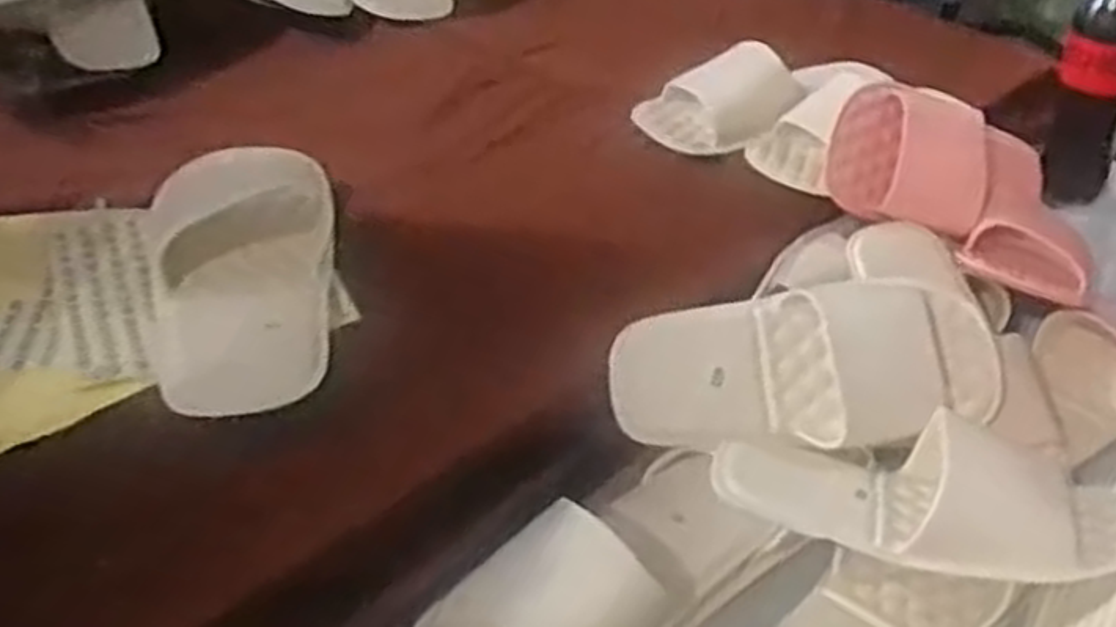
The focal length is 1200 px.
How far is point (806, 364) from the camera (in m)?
0.693
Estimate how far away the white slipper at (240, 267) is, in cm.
72.8
